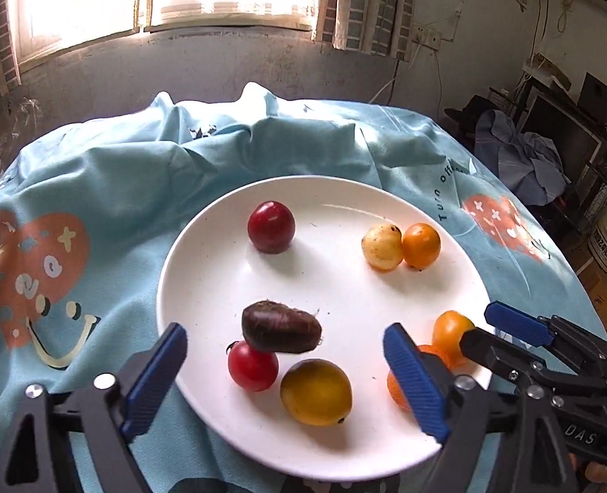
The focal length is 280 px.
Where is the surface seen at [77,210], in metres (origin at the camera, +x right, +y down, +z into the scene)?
(-0.194, -0.032, 0.180)

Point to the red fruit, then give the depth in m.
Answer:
[253, 366], 0.142 m

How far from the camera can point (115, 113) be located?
2.309 ft

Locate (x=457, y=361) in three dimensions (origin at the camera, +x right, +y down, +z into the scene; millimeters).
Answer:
(110, 80, 161)

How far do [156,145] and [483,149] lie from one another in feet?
3.510

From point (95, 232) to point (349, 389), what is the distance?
0.767 ft

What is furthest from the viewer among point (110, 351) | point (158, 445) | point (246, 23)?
point (246, 23)

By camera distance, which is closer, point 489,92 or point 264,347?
point 264,347

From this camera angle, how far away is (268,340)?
126mm

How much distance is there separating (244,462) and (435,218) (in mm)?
308

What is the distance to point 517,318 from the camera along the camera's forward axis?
0.149 meters

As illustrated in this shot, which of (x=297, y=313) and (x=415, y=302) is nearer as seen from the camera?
(x=297, y=313)

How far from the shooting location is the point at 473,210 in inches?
13.12

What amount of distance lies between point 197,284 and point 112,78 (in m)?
0.893

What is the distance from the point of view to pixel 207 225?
0.211 meters

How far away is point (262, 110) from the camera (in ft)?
1.276

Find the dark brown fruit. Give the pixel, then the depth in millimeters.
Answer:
(282, 327), 125 millimeters

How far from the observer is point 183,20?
0.565 metres

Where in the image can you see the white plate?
(203,261)

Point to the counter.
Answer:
[72,189]

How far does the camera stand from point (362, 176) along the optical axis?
314 millimetres
